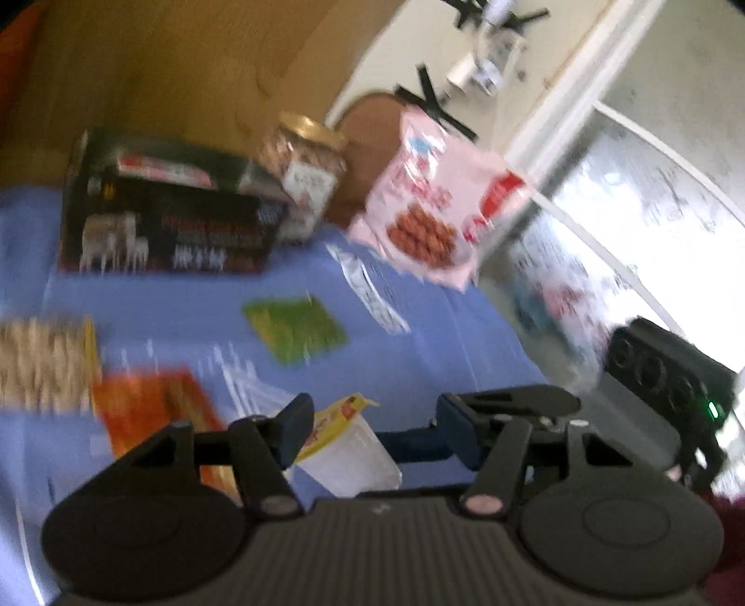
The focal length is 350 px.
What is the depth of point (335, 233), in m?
0.498
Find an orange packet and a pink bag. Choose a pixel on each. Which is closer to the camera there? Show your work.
Orange packet: pixel (154, 410), depth: about 15.4 cm
Pink bag: pixel (433, 205), depth: about 48.9 cm
Comparison: 15.4 < 48.9
Closer: orange packet
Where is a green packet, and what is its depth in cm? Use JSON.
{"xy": [296, 329], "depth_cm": 28.5}
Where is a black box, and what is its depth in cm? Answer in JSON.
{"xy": [163, 224], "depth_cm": 22.1}
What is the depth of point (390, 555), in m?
0.045
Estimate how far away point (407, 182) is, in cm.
48.3
